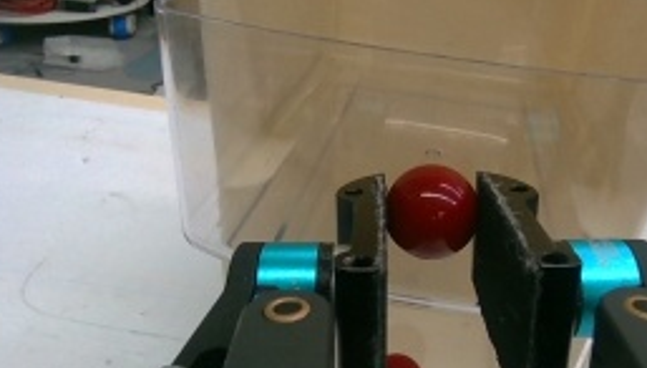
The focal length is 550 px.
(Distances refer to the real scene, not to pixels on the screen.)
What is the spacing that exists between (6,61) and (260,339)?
8.587ft

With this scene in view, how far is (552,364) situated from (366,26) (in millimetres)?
227

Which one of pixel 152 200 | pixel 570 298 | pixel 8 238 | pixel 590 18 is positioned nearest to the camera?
pixel 570 298

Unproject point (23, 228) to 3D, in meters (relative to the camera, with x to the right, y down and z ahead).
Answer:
(-0.164, 0.025, 0.316)

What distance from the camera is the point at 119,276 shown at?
11.16 inches

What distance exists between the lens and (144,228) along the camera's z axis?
0.319 metres

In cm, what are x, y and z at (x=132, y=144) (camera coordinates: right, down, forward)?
(-13.6, -2.8, 40.8)

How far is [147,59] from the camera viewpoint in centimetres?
244.4

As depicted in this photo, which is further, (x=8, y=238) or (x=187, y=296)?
(x=8, y=238)

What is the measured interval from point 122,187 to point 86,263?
0.074 meters

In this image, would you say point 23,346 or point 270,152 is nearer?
point 270,152

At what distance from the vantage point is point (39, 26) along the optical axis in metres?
2.596

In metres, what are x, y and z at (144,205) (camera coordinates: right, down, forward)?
(-0.106, 0.013, 0.339)

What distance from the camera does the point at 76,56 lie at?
2.327 m

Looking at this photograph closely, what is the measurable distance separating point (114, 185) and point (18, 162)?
74mm

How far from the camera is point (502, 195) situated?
94 mm

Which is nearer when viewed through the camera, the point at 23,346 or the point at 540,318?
the point at 540,318

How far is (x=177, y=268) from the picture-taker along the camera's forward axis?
0.289 meters

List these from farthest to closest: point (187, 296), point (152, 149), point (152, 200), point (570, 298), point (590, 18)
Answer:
point (152, 149), point (152, 200), point (187, 296), point (590, 18), point (570, 298)

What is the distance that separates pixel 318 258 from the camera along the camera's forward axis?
0.083 metres

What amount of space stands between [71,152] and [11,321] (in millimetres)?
166

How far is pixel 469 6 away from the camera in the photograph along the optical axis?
0.264m

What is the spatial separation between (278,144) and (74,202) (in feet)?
0.832
